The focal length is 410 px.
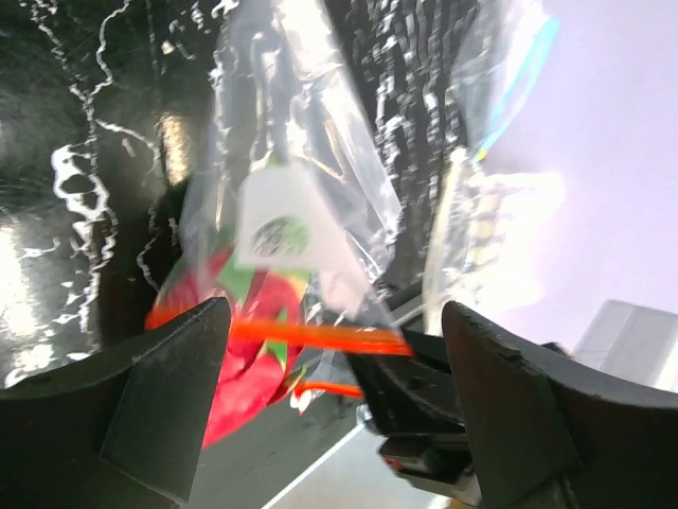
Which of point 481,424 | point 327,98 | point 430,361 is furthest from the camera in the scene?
point 327,98

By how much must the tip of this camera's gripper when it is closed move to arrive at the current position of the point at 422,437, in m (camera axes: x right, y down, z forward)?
(0.042, 0.070, 0.055)

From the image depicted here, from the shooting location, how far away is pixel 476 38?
515 millimetres

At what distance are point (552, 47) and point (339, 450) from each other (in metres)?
0.630

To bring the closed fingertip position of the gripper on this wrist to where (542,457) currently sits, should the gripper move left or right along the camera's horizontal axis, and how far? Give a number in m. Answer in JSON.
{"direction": "right", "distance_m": 0.040}

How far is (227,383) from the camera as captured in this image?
229 millimetres

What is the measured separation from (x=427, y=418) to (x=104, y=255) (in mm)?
208

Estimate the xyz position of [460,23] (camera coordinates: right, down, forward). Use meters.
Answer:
(0.146, -0.286, 0.499)

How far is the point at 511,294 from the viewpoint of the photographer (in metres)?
0.714

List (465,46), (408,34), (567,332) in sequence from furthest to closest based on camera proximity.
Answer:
1. (567,332)
2. (465,46)
3. (408,34)

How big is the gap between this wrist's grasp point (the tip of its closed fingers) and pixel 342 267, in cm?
6.6

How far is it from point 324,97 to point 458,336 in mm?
284

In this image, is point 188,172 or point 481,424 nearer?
point 481,424

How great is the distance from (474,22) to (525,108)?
17.5 centimetres

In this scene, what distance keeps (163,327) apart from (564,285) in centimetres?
68.0

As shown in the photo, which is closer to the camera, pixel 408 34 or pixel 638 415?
pixel 638 415

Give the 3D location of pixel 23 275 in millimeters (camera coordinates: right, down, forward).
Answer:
(-170, 9, 219)

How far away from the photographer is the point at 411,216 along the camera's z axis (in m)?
0.518

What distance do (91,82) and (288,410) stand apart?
32.8 centimetres

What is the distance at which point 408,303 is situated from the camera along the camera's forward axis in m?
0.566

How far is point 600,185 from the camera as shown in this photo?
23.36 inches

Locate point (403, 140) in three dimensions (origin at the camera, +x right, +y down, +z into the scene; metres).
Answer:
(0.070, -0.132, 0.463)

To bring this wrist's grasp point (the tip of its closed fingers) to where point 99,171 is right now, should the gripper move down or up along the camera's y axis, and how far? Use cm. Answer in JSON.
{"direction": "up", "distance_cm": 6.9}

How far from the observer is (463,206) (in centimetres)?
59.3

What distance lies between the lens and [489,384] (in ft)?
0.339

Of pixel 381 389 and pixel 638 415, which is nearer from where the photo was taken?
pixel 638 415

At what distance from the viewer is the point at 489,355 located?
104 millimetres
